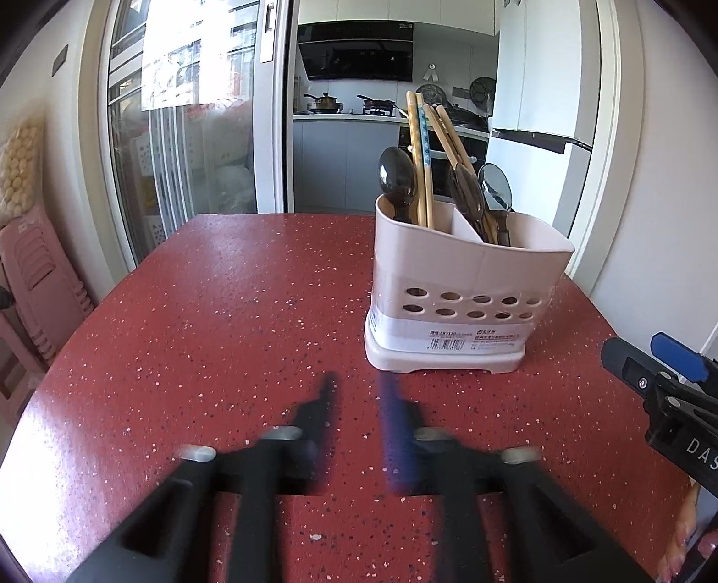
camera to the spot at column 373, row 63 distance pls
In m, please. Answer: ~1.747 meters
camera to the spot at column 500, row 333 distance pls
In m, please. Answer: ~0.211 meters
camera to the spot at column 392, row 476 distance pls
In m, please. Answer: ~0.159 meters
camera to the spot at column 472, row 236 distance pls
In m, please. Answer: ~0.212 meters
